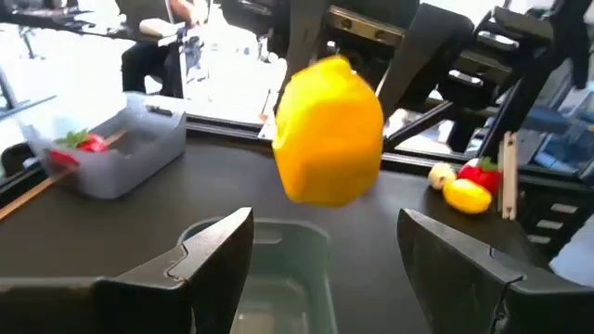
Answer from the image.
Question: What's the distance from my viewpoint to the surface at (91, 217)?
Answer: 38.6 cm

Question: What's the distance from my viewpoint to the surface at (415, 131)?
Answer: 54.0 cm

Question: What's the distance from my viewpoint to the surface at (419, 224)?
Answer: 9.0 cm

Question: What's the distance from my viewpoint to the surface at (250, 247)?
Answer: 9.8 cm

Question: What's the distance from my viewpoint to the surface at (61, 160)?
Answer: 39.6 cm

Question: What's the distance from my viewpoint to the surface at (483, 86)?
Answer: 17.1 cm

